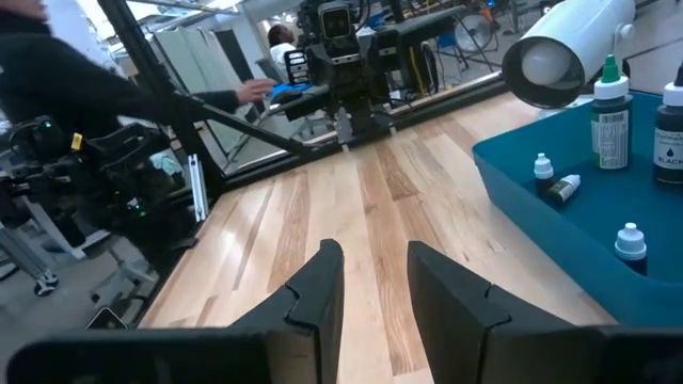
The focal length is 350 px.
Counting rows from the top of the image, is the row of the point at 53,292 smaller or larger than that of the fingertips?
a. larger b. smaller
a
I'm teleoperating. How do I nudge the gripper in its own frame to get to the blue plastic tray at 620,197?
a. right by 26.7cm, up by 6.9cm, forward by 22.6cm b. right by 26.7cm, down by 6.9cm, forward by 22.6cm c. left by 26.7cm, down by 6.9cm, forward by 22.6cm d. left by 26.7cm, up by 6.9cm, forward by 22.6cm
b
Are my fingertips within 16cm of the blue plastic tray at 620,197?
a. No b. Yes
a
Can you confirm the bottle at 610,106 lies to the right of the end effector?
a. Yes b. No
a
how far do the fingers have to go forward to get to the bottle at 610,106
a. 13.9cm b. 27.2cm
b
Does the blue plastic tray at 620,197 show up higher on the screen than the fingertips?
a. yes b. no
a
